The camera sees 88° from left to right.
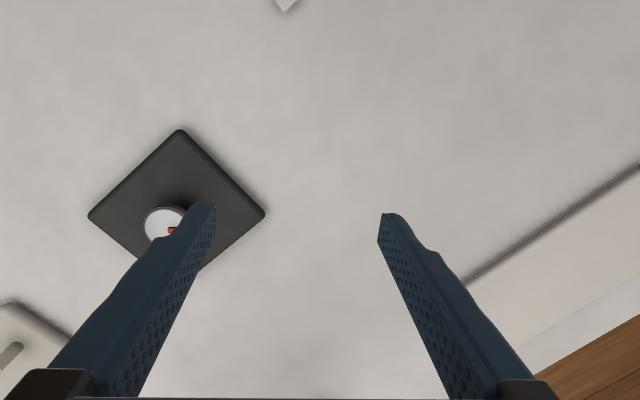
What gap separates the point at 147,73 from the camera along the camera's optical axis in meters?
0.348

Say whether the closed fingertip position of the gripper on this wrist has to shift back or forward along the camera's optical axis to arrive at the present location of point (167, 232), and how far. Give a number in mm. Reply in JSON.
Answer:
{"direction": "forward", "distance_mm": 197}

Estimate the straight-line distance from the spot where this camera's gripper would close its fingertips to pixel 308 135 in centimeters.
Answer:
23.1

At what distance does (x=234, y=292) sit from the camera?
17.83 inches

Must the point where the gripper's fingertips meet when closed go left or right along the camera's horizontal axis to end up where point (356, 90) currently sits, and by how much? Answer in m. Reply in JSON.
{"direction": "right", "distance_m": 0.050}

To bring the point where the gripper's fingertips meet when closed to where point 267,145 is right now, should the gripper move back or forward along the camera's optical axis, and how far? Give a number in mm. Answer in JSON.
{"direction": "forward", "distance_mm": 216}

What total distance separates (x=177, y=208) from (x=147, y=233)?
0.144ft

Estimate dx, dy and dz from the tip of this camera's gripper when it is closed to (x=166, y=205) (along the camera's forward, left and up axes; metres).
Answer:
(0.191, 0.155, 0.006)

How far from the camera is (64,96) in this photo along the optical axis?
0.351m

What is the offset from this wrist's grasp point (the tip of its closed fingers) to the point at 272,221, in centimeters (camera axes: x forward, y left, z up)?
(25.1, 4.9, -1.6)

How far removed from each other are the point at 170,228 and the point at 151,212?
1.01 inches

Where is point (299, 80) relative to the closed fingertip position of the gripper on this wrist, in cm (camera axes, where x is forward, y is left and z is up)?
(19.3, 1.2, 14.1)

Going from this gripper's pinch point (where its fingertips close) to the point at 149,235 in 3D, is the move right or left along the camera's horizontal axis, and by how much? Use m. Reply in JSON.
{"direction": "left", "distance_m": 0.176}

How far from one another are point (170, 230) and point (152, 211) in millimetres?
27

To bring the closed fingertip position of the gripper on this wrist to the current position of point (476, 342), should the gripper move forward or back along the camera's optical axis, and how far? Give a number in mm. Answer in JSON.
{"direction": "back", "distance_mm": 80}

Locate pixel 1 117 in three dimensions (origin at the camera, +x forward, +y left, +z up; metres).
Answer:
(0.354, 0.338, 0.088)

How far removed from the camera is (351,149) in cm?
39.2

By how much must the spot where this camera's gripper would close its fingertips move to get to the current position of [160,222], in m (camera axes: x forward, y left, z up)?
(0.192, 0.162, -0.013)

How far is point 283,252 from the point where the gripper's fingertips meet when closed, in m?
0.277

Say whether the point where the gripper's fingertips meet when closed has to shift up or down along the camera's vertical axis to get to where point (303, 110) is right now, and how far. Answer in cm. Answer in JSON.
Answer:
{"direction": "up", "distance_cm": 11.1}
